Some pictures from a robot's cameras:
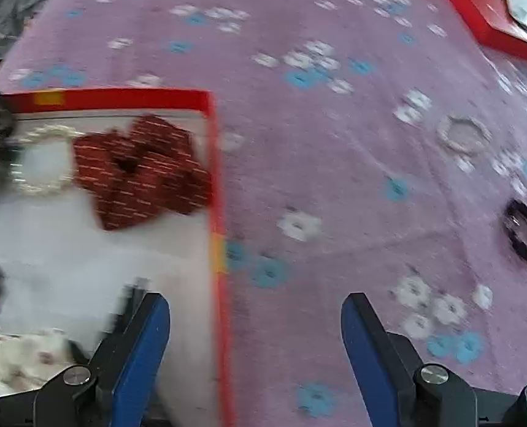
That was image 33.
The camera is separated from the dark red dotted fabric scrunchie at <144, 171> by 0.228 m.
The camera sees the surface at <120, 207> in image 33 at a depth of 0.227 m.
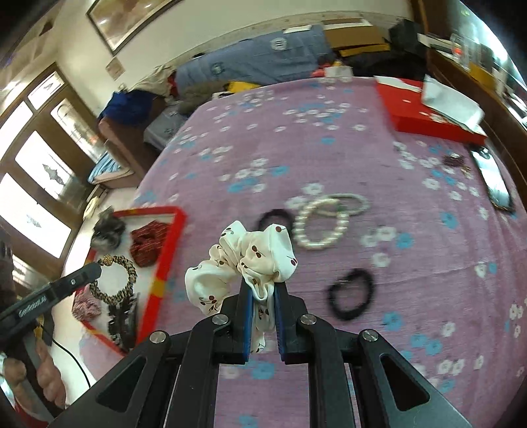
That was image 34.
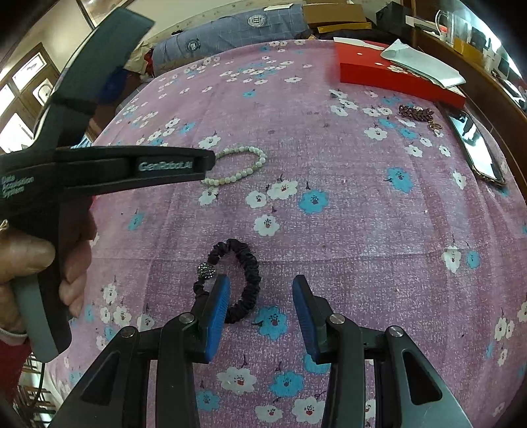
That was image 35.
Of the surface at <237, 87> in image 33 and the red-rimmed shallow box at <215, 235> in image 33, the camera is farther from the surface at <237, 87> in image 33.
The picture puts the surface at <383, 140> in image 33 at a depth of 0.318 m.
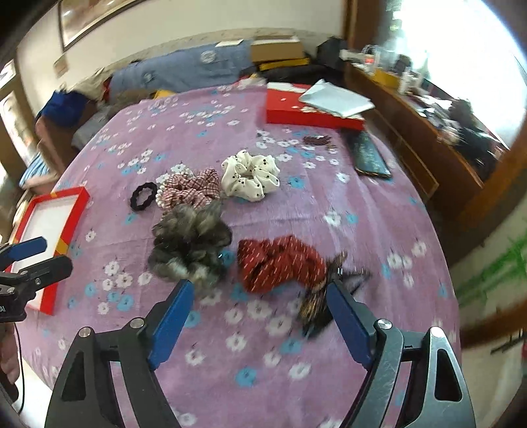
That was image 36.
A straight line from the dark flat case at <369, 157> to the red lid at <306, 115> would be 0.167 m long.
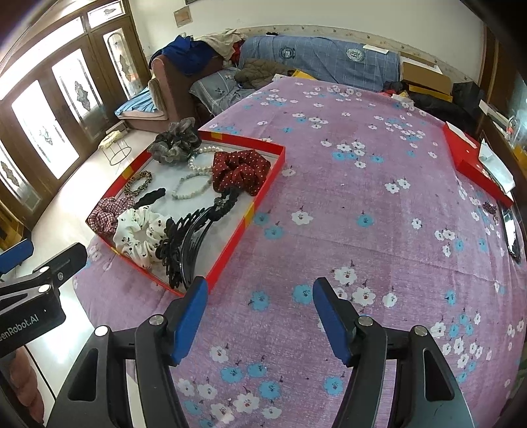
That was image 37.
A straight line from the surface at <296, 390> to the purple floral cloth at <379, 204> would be 0.268 m long.
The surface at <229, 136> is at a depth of 0.339 m.
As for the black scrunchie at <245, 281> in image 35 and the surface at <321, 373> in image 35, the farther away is the black scrunchie at <245, 281> in image 35.
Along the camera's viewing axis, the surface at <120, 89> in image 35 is 1.168 m out.
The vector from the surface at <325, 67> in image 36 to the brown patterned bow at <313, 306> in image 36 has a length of 1.408 m.
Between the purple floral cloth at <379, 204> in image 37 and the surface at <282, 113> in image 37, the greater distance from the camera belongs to the surface at <282, 113> in image 37.
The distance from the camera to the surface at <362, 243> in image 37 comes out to 0.235 m.
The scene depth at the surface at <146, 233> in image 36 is 0.263 m.
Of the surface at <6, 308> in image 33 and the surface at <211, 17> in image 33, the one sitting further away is the surface at <211, 17> in image 33.
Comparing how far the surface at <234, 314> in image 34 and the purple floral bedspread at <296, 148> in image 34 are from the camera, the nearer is the surface at <234, 314> in image 34.
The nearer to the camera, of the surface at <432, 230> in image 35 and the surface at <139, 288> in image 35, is the surface at <432, 230> in image 35.
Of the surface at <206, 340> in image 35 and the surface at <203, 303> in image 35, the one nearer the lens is the surface at <206, 340> in image 35.
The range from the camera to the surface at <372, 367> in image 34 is 0.046 m.
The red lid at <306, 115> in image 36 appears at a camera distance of 0.394 m.
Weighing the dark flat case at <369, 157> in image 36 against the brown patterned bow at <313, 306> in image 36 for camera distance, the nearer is the brown patterned bow.
